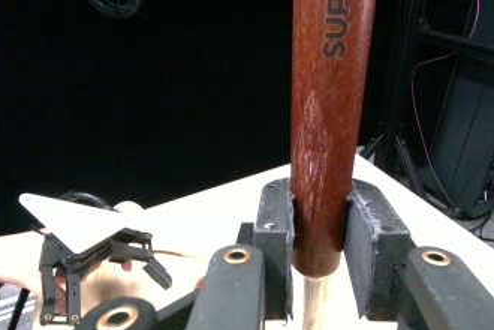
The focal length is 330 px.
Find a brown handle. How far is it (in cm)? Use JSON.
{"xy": [331, 21], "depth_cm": 6.8}
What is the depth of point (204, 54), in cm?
109.2
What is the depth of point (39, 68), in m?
0.901
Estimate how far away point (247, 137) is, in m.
1.329
